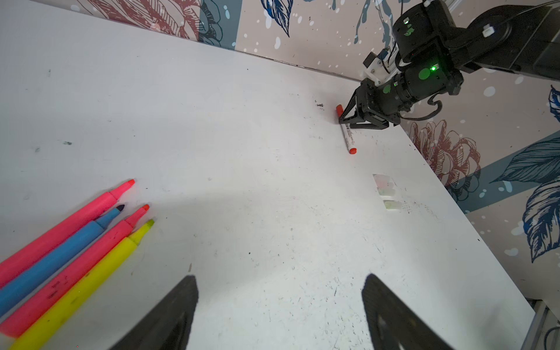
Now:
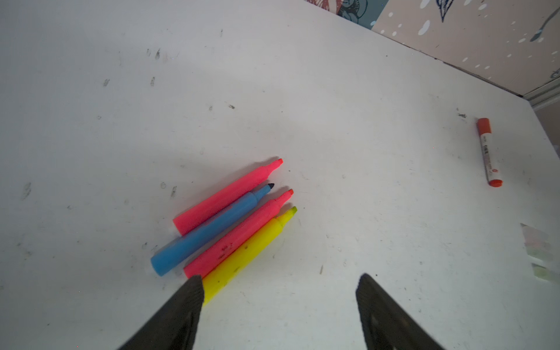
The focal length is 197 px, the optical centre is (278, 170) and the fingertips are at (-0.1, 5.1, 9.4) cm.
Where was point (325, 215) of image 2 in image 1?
[192, 218]
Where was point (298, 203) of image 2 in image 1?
[159, 215]
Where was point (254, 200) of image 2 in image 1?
[96, 227]
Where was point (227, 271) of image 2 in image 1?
[63, 306]
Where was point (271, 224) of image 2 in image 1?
[121, 244]
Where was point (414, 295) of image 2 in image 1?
[287, 257]
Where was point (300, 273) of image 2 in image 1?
[165, 279]
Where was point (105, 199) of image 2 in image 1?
out of view
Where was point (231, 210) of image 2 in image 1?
[64, 245]
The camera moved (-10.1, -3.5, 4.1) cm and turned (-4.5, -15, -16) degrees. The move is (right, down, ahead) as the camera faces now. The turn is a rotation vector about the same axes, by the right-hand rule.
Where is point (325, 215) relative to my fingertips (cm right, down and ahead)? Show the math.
Match in image 1: (192, 218)
Lens distortion: small
With the camera's turn undone = (192, 218) rotated by (4.5, 15, 16) degrees = (242, 183)
Parallax in x = 242 - 325 = -83 px
Pixels from centre = 242 - 278 = -36 px
Depth = (focal length * move right - pixels from centre * move ahead) / parallax = (197 * (-10.1) - (-36) * 4.1) / (-83) = (-1989.7 - (-147.6)) / (-83) = -1842.1 / (-83) = 22.2 cm
Right of the camera ~ 5.3 cm
Down from the camera ~ 4.8 cm
From the fingertips = (right, down, depth) - fingertips = (5.3, 4.8, 22.2) - (-0.1, 5.1, 9.4) = (5.4, -0.3, 12.8) cm
Is that point where the fingertips would close? no
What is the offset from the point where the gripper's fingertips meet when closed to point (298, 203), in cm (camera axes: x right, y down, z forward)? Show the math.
Match in image 1: (159, 215)
Lens distortion: small
With the camera's turn undone = (159, 215) rotated by (4.5, 15, 16) degrees = (217, 171)
Parallax in x = 217 - 298 = -81 px
Pixels from centre = 217 - 278 = -61 px
Depth = (focal length * move right - pixels from centre * move ahead) / parallax = (197 * (-10.1) - (-61) * 4.1) / (-81) = (-1989.7 - (-250.1)) / (-81) = -1739.6 / (-81) = 21.5 cm
Right of the camera ~ 2.1 cm
Down from the camera ~ 3.3 cm
From the fingertips = (right, down, depth) - fingertips = (2.1, 3.3, 21.5) - (-0.1, 5.1, 9.4) = (2.2, -1.8, 12.1) cm
Is that point where the fingertips would close? no
